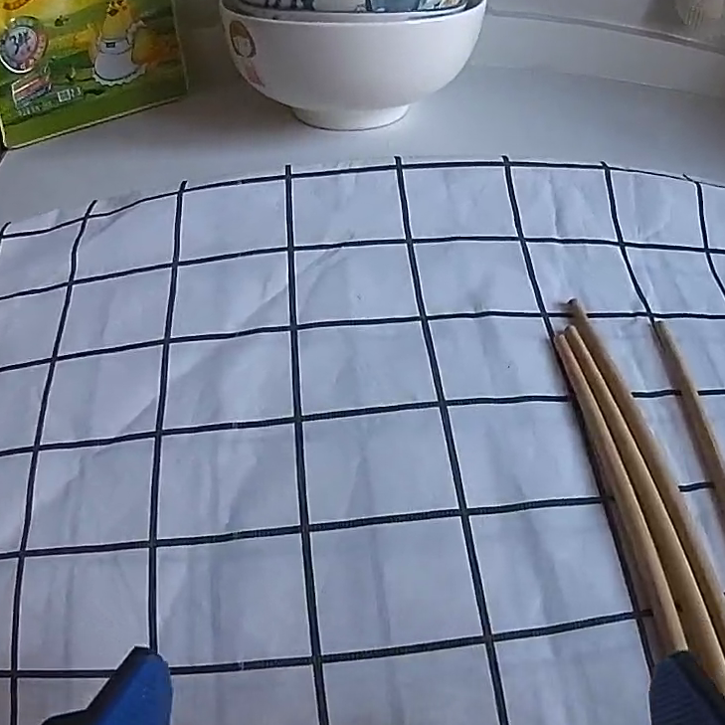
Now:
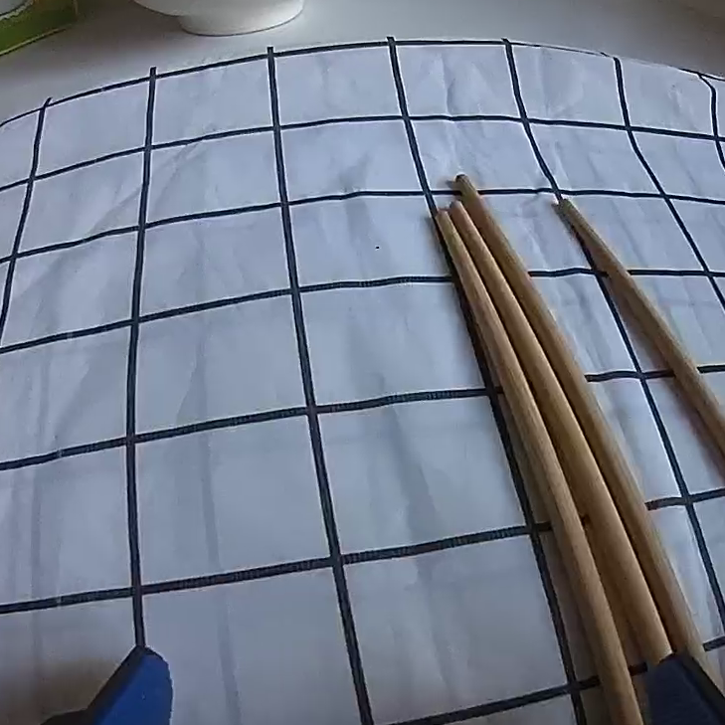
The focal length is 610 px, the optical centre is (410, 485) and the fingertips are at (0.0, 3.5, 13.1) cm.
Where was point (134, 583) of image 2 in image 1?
[314, 653]
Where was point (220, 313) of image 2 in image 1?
[377, 419]
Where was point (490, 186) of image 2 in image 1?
[595, 309]
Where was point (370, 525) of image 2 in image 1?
[514, 611]
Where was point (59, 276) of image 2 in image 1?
[216, 366]
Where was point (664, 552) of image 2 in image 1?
out of view
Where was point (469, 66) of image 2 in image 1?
[574, 189]
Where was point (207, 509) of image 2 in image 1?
[379, 593]
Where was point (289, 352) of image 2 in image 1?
[442, 459]
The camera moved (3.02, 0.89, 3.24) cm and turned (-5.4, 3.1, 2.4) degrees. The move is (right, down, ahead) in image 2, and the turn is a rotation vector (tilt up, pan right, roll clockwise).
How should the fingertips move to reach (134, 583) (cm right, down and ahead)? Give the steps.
Same point in image 1: (314, 653)
Lens distortion: too large to triangulate
Depth by eye ~ 12.8 cm
Right of the camera ~ -6.3 cm
Down from the camera ~ 2.2 cm
From the fingertips = (right, down, depth) - fingertips = (-6.3, 2.2, 12.8) - (0.0, 3.5, 13.1) = (-6.3, -1.3, -0.3) cm
Between the fingers? no
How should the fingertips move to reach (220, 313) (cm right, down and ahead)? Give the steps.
Same point in image 1: (377, 419)
Lens distortion: too large to triangulate
Depth by eye ~ 15.8 cm
Right of the camera ~ -5.3 cm
Down from the camera ~ -4.7 cm
From the fingertips = (right, down, depth) - fingertips = (-5.3, -4.7, 15.8) - (0.0, 3.5, 13.1) = (-5.3, -8.2, 2.7) cm
Between the fingers? no
